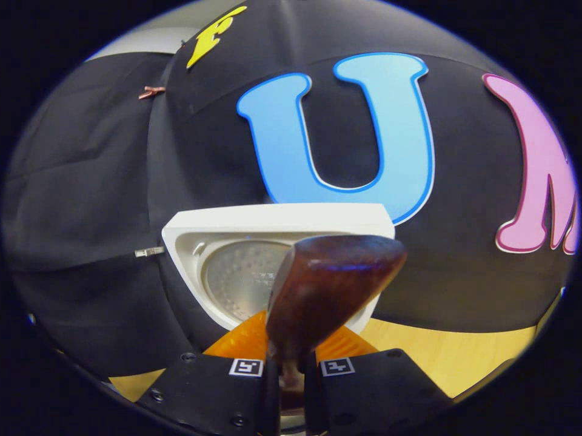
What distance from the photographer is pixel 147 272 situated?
1.835 feet

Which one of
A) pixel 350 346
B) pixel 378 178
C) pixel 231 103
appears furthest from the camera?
pixel 231 103

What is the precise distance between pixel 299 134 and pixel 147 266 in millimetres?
706

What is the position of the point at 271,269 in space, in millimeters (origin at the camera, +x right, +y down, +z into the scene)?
(-19, 57, 182)

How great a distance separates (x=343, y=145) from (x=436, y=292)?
34.6 centimetres

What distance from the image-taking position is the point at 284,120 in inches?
11.00

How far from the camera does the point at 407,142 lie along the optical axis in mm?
201

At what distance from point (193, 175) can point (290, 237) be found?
465 millimetres

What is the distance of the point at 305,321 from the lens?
0.059m

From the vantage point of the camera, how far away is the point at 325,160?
27.8 centimetres

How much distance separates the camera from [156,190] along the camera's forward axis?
56.6cm

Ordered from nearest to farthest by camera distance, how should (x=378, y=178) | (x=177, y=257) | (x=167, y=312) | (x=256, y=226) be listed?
(x=256, y=226) → (x=177, y=257) → (x=378, y=178) → (x=167, y=312)

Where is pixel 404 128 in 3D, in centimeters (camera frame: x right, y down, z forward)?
(14.6, -13.1, 19.3)

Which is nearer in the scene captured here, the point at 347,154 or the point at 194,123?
the point at 347,154

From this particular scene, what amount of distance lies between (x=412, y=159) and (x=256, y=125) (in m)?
0.262

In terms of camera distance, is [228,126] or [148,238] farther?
[148,238]

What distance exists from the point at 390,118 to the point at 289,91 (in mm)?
163

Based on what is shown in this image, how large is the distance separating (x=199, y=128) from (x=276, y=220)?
0.426 meters

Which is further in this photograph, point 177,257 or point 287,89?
point 287,89

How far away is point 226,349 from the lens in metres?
0.073

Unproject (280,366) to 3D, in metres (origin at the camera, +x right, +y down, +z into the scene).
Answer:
(-0.004, 0.080, 0.067)

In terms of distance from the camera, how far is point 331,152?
268 millimetres

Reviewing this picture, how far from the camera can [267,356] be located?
0.228ft
